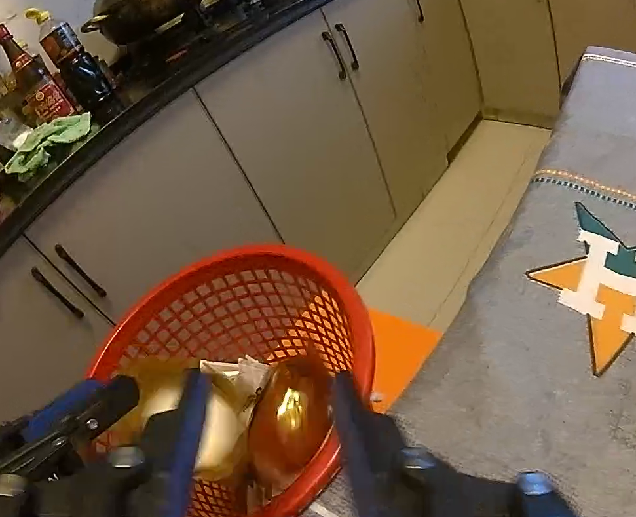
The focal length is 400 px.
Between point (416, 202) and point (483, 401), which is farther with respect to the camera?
point (416, 202)

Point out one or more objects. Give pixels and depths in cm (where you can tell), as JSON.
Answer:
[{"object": "brown wrapper", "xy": [290, 423]}, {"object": "green cloth", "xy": [48, 143], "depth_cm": 57.4}, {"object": "cup", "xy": [209, 432]}, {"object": "table", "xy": [570, 445], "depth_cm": 12.9}, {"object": "basket", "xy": [247, 309], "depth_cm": 30.9}, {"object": "orange mat", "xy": [398, 347], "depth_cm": 39.6}]

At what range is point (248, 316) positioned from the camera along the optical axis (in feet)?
1.036

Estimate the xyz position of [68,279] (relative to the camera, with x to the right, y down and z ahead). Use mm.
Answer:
(-416, 32, 579)

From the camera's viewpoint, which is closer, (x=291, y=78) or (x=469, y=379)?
(x=469, y=379)

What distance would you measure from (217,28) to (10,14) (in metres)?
0.605

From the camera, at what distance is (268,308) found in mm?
309

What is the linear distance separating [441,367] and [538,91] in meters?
1.548

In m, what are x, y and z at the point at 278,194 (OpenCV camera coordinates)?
(-0.085, -0.141, 0.872)

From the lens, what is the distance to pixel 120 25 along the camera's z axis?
74.2cm

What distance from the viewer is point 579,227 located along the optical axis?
199mm

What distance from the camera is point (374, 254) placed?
1220 mm

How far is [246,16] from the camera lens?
30.91 inches

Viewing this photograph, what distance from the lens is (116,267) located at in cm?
64.2

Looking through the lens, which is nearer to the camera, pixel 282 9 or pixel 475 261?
pixel 282 9

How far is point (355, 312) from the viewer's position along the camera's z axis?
20.6 cm

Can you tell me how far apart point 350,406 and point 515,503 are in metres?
0.051

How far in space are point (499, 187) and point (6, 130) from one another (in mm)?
1419
